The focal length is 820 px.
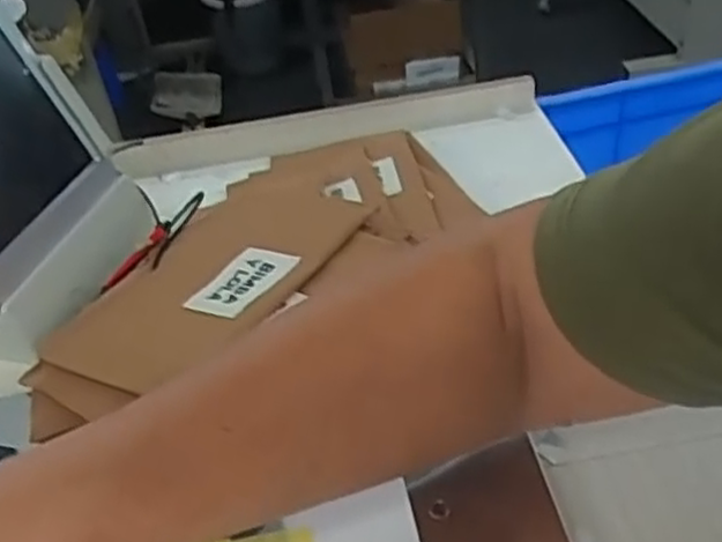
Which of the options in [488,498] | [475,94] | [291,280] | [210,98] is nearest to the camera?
[488,498]

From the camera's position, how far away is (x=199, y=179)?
65.4 centimetres

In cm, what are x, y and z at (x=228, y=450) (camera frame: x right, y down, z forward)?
(-4.4, 5.9, 27.2)

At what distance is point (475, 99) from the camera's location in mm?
667

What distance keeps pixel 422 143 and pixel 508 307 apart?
367 millimetres

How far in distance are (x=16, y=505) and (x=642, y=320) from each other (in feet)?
0.672

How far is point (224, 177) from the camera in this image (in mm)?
651

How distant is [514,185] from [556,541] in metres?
0.335

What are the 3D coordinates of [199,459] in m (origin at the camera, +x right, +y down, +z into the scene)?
(-0.053, 0.061, 0.269)

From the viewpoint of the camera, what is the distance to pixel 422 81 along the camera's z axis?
2.153m

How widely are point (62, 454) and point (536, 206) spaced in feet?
0.648

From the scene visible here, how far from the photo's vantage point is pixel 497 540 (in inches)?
15.50

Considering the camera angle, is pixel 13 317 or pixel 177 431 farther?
pixel 13 317

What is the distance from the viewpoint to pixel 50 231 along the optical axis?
572 mm

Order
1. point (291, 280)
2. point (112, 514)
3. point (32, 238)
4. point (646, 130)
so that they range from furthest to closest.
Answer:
point (646, 130) → point (32, 238) → point (291, 280) → point (112, 514)

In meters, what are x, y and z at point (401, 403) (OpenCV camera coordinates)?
(0.014, 0.047, 0.293)

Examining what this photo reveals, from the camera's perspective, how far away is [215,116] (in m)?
2.392

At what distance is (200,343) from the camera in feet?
1.381

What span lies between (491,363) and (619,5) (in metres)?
2.405

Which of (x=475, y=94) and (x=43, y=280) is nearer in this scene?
(x=43, y=280)

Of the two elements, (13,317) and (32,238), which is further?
(32,238)

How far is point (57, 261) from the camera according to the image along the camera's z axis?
1.736 ft

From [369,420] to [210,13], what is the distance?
244.1 centimetres
